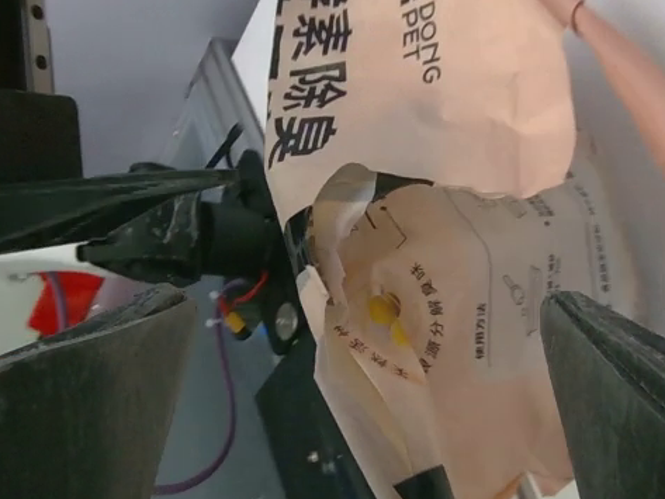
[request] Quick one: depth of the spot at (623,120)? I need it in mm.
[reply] 288 millimetres
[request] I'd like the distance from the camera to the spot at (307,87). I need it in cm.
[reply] 21.5 centimetres
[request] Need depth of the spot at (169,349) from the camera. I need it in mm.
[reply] 137 millimetres
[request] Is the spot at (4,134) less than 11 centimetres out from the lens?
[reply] no
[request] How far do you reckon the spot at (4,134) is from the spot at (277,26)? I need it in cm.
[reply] 11.0 centimetres
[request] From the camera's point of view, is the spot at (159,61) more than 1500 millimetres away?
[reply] no
